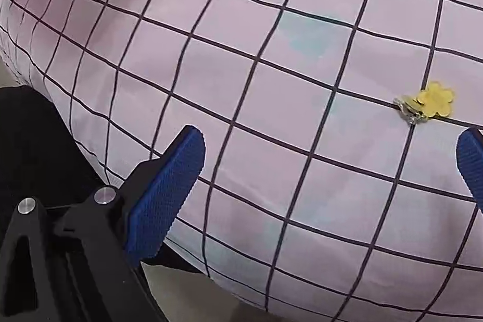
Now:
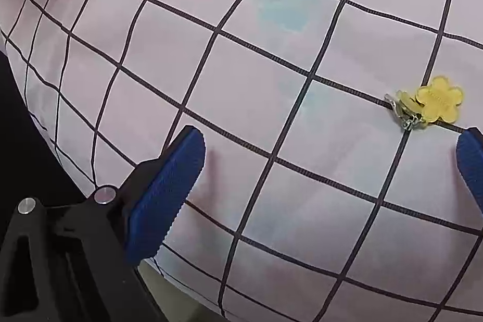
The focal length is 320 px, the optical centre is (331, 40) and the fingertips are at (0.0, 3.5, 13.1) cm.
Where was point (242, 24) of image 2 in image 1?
[276, 52]
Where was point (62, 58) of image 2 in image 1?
[111, 90]
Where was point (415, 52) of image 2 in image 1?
[414, 65]
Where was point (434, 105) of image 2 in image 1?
[432, 103]
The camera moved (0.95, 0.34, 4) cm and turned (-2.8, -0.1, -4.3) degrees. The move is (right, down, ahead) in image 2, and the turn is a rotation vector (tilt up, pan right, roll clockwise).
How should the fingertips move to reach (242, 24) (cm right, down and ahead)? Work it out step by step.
Match in image 1: (276, 52)
Lens distortion: small
Without the rotation = (276, 52) rotated by (2.8, 0.1, 4.3) degrees = (276, 32)
Shift in x = 276 - 242 = 34 px
Pixels from centre = 276 - 331 = -55 px
Depth = (focal length · move right - pixels from centre · move ahead) / shift = (320 · 0.95 - (-55) · 4) / 34 = (304 - (-220)) / 34 = 524 / 34 = 15.4 cm
Right of the camera = (x - centre x) · depth / focal length = (242 - 331) · 15.4 / 320 = -4.3 cm
Down from the camera = (y - centre y) · depth / focal length = (24 - 40) · 15.4 / 320 = -0.8 cm
Offset = (right, down, depth) - fingertips = (-4.3, -0.8, 15.4) - (0.0, 3.5, 13.1) = (-4.3, -4.3, 2.3) cm
Would the fingertips close on that exact spot? no
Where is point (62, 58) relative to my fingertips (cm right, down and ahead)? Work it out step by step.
Match in image 1: (111, 90)
Lens distortion: too large to triangulate
Depth by eye ≈ 14.2 cm
Right of the camera ≈ -16.3 cm
Down from the camera ≈ 1.1 cm
Offset = (right, down, depth) - fingertips = (-16.3, 1.1, 14.2) - (0.0, 3.5, 13.1) = (-16.3, -2.4, 1.1) cm
Would the fingertips close on that exact spot? no
